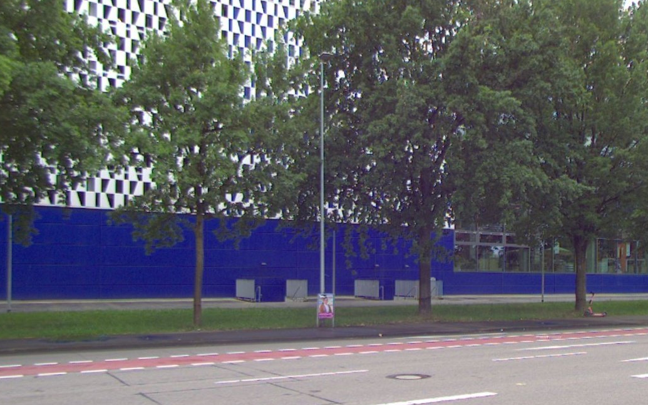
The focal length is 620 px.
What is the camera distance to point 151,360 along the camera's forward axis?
1281 cm

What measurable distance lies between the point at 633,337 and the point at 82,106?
16.8 m

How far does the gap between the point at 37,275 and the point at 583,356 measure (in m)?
29.3

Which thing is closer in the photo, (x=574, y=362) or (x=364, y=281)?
(x=574, y=362)

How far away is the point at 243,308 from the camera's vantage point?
89.2ft

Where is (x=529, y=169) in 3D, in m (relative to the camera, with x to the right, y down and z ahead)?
(8.08, -1.25, 23.77)

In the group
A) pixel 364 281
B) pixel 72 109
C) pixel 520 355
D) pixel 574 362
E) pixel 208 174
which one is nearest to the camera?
pixel 574 362

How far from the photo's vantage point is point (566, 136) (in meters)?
27.6

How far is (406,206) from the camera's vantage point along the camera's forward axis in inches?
1035

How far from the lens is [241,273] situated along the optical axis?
3636 cm

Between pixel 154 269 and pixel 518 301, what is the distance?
2082 cm

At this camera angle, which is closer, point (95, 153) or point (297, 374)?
point (297, 374)

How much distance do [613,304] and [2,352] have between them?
30.8 metres

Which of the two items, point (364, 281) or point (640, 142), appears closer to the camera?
point (640, 142)

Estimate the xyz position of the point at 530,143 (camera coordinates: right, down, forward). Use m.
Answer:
(9.38, -2.61, 27.49)

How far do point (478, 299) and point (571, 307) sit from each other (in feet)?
19.3

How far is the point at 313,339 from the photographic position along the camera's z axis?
17445 mm

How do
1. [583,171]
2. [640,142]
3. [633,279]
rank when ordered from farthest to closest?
[633,279]
[583,171]
[640,142]

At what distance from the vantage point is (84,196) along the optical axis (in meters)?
34.6

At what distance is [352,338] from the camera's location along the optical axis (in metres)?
17.4

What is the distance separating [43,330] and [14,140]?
609cm

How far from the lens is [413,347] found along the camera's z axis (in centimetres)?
1442

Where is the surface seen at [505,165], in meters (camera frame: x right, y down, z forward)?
(6.77, -1.34, 22.63)
